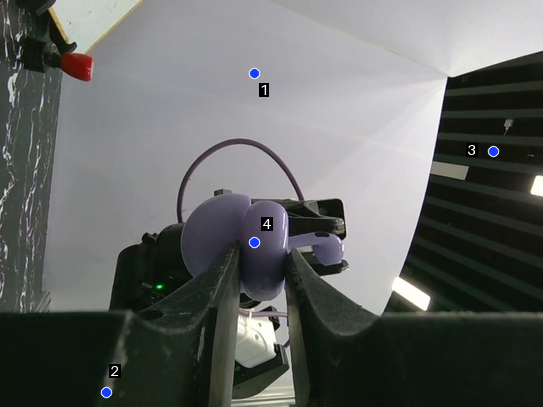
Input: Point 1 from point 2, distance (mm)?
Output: Around 792 mm, point to point.
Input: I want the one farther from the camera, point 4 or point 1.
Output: Point 1 is the farther one.
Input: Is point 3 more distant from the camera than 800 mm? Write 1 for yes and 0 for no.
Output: 1
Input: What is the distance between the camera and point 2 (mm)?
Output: I'd say 29 mm.
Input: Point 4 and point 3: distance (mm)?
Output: They're about 2249 mm apart.
